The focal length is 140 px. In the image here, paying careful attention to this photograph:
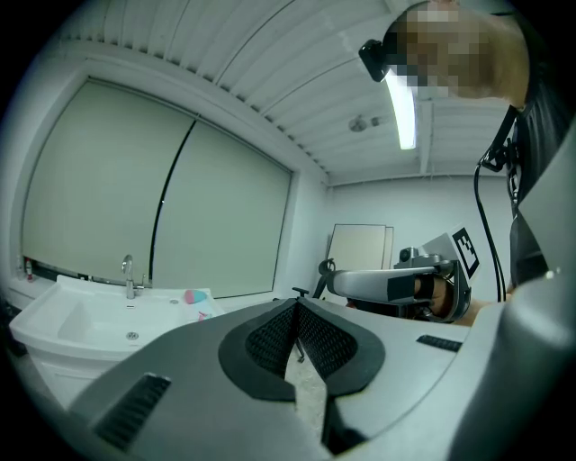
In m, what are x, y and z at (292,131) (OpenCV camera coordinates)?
(0.002, -1.534, 1.821)

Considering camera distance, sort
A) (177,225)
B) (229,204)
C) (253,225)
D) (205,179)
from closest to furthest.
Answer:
(177,225) → (205,179) → (229,204) → (253,225)

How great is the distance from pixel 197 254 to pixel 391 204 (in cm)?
306.7

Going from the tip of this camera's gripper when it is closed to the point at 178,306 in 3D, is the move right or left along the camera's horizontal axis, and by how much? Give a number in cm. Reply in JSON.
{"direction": "left", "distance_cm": 67.4}

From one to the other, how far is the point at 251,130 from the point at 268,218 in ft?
4.324

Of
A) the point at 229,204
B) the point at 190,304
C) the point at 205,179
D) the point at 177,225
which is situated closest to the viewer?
the point at 190,304

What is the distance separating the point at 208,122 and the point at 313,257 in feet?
9.301

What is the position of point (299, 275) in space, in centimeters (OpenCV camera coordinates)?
(13.6, 82.6, 244.5)

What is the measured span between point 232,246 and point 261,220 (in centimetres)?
58.3

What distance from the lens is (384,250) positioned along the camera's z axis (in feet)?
6.064

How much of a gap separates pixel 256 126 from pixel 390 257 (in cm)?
270.0

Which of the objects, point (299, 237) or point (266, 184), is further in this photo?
point (299, 237)

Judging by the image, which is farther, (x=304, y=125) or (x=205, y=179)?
(x=304, y=125)

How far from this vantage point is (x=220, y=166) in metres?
1.523

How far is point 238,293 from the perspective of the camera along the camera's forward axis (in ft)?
5.773

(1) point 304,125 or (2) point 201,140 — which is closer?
(2) point 201,140

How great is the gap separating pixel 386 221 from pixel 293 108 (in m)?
2.282

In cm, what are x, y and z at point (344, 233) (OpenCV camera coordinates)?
(91.8, 5.5, 230.0)

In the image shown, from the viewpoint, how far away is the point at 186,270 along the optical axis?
4.222 feet

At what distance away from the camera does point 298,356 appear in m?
1.240

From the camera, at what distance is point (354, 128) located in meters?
1.163

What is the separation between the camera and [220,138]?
4.795 feet

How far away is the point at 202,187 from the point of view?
139.4 centimetres

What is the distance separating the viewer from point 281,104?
136.8 cm

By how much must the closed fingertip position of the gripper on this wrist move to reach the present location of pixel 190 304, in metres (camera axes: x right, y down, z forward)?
(-0.625, 0.399, 0.543)

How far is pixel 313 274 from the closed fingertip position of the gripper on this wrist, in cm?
284.1

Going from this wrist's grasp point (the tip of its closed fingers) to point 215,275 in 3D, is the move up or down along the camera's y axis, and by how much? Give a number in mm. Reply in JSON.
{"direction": "down", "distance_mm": 520}
